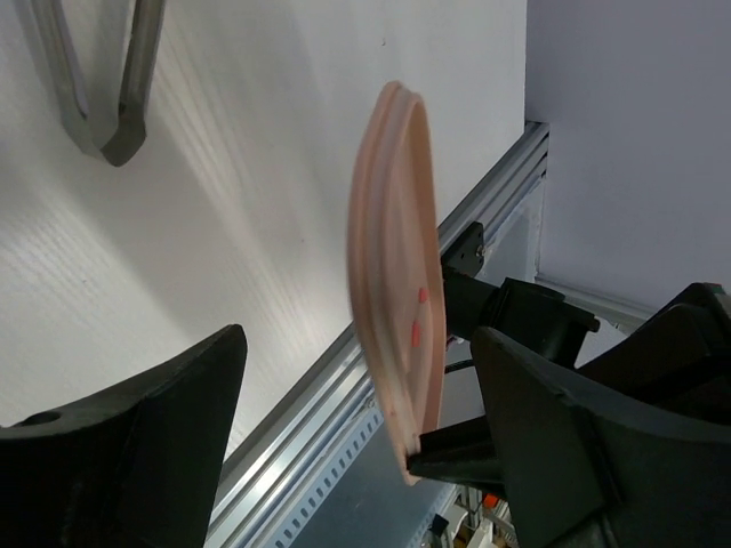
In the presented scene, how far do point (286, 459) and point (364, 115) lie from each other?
0.276 meters

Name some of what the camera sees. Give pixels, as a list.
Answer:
- upright lid (394, 287)

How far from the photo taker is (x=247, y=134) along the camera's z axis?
0.242 m

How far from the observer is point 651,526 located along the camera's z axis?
61 millimetres

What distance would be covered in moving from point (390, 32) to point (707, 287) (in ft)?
0.830

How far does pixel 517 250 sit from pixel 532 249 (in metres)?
0.075

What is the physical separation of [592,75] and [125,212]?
55.1cm

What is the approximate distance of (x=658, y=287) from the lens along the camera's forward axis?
0.650 metres

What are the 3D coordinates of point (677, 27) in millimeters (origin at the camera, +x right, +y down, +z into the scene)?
(322, -260, 457)

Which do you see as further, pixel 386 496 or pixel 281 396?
pixel 386 496

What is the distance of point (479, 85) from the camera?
426mm

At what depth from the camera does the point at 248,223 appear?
0.262m

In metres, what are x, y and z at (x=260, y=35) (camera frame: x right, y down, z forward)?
(-0.055, -0.126, 0.230)

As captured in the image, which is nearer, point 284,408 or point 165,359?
point 165,359

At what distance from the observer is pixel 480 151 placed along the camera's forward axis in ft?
1.546

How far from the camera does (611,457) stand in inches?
2.59

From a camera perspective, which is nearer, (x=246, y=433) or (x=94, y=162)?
(x=94, y=162)

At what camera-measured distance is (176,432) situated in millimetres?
90
